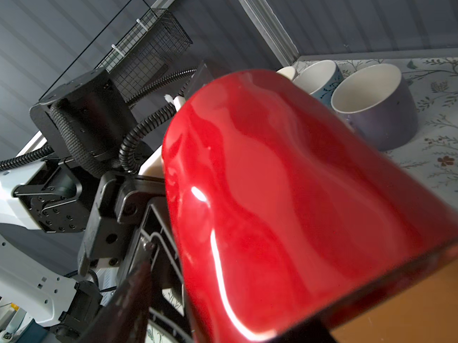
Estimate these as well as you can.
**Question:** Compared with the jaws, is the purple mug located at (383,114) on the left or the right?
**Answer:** right

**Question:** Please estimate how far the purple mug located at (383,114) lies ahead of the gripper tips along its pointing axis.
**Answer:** 0.218 m

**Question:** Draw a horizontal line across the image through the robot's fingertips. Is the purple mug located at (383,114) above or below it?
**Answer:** above

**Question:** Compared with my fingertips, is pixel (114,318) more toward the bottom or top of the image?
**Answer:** bottom

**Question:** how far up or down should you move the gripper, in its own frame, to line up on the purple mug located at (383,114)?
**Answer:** down by 0.024 m

